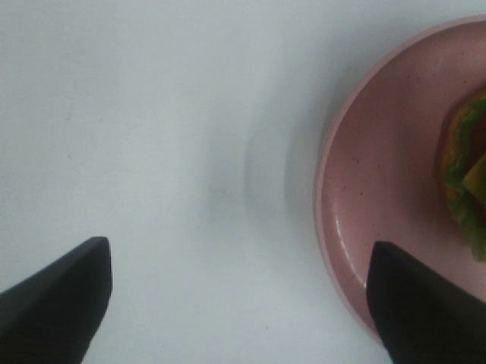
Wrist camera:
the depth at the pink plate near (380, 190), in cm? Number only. 22.9
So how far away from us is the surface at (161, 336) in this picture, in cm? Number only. 23.4
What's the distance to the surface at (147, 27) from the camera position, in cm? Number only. 21.7
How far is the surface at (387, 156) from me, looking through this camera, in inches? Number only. 8.9
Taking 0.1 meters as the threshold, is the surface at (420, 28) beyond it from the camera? Yes
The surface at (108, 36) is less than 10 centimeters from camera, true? No
